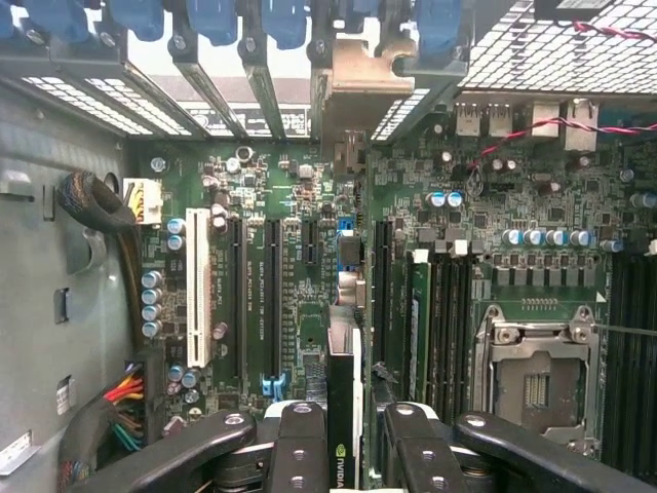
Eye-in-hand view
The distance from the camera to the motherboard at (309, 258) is 0.222 metres.
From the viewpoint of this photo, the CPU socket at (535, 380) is 0.239 metres away.
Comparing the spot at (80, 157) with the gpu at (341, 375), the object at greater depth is the spot at (80, 157).
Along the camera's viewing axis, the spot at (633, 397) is 0.243 metres out.
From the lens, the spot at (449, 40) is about 0.111 metres away.
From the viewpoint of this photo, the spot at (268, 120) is 0.186 metres away.
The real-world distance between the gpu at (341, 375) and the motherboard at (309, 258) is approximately 0.110 metres.
